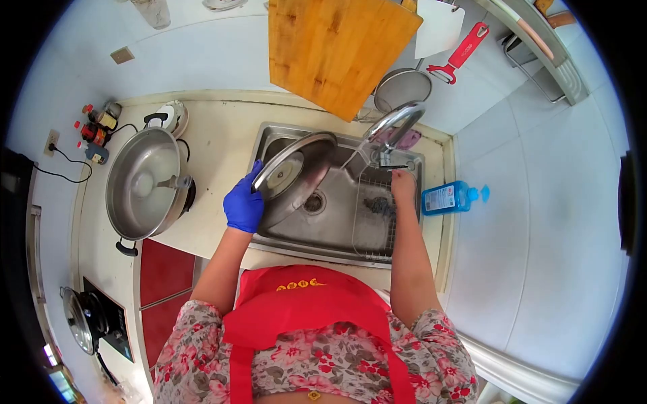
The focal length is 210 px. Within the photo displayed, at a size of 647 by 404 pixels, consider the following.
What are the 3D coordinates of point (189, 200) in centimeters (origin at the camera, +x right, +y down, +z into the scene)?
(-40.2, -1.0, 55.9)

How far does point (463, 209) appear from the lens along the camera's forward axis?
50.8 centimetres

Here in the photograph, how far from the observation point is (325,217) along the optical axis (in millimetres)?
861

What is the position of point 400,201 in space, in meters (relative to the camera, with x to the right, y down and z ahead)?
(0.200, -0.007, 0.473)

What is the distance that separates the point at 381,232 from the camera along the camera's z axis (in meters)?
0.827

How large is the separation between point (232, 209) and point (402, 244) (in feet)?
1.205

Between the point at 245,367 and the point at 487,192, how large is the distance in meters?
0.629

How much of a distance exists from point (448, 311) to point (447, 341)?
0.471 m

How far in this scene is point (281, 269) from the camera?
0.493 metres

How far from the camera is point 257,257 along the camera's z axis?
0.593 metres

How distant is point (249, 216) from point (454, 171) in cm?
71.5

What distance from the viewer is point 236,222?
1.196 feet

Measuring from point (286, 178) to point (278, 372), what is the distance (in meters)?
0.476

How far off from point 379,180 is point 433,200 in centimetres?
22.3

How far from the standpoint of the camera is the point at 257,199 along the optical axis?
14.83 inches

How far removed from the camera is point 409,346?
0.686ft

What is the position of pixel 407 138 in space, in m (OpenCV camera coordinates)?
(0.340, -0.247, 0.708)

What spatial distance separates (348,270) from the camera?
24.22 inches
